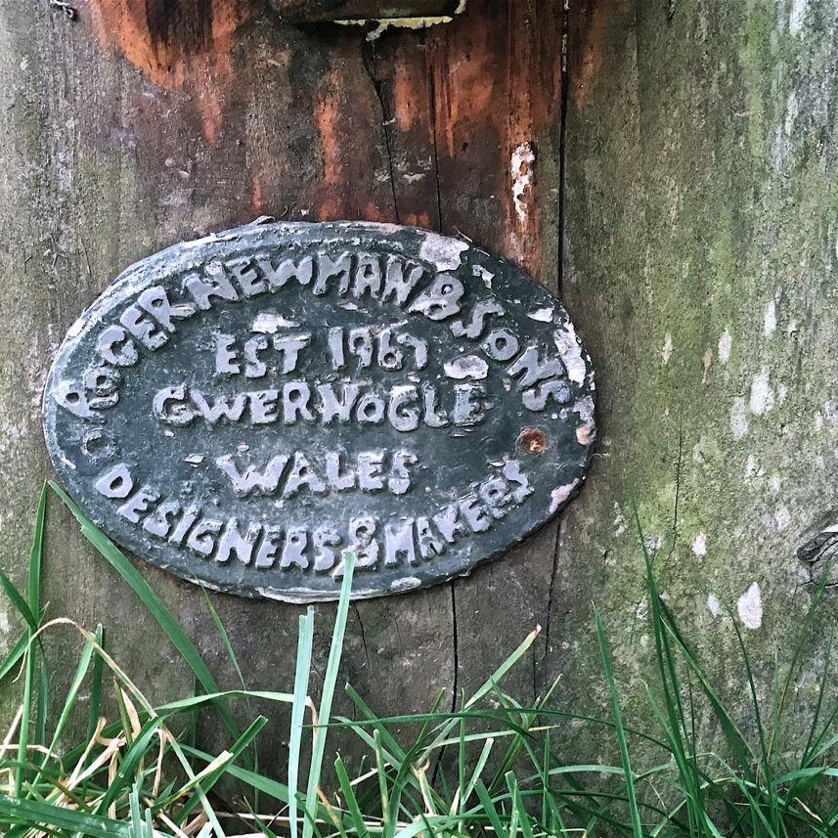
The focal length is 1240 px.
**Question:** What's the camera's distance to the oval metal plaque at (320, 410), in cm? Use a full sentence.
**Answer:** In this image, the depth of the oval metal plaque at (320, 410) is roughly 33.7 centimeters.

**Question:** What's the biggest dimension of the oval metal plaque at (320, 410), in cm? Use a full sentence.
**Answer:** From one end to the other, the oval metal plaque at (320, 410) is roughly 14.7 centimeters.

